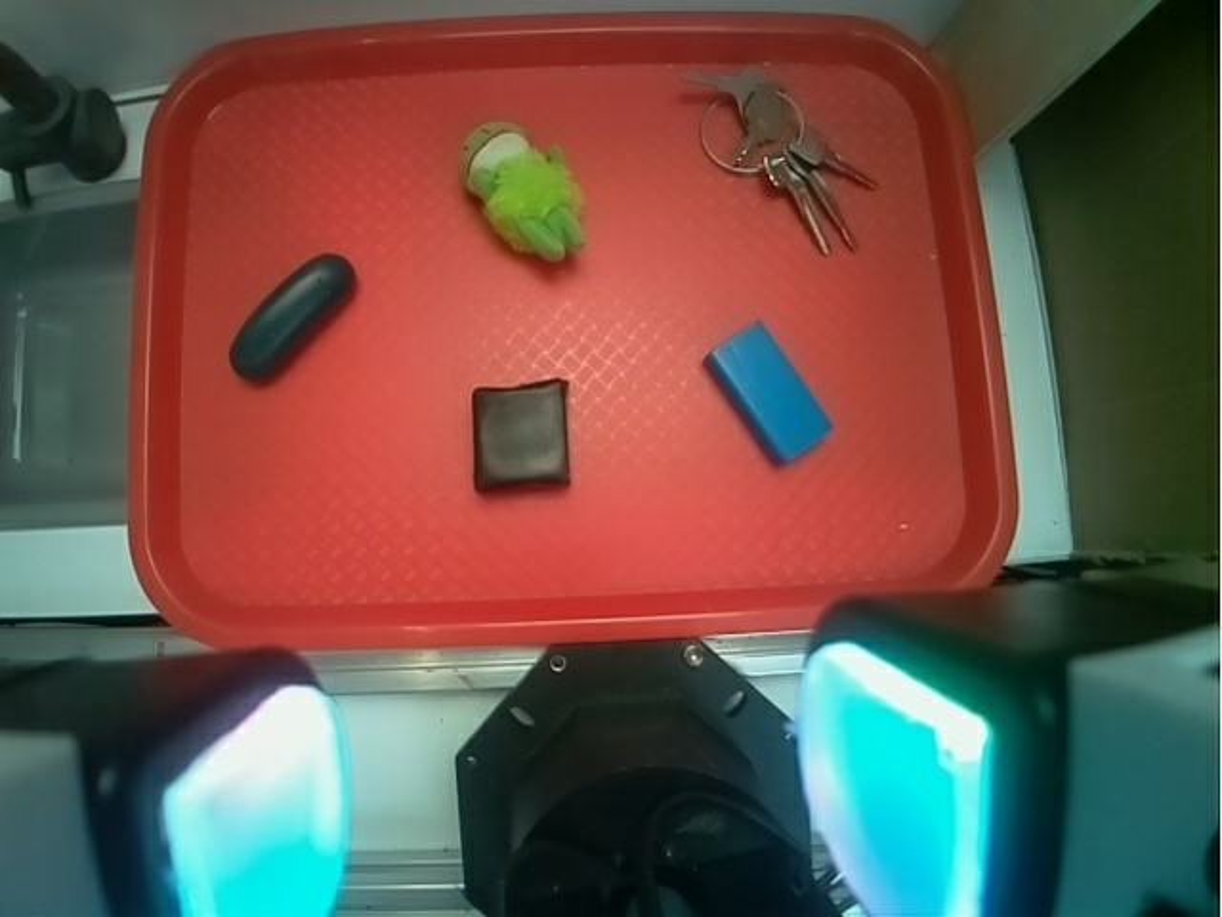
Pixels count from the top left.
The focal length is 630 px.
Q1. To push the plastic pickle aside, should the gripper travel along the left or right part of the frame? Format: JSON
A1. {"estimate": "left"}

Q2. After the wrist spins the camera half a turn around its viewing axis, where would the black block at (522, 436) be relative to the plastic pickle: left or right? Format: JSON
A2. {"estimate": "left"}

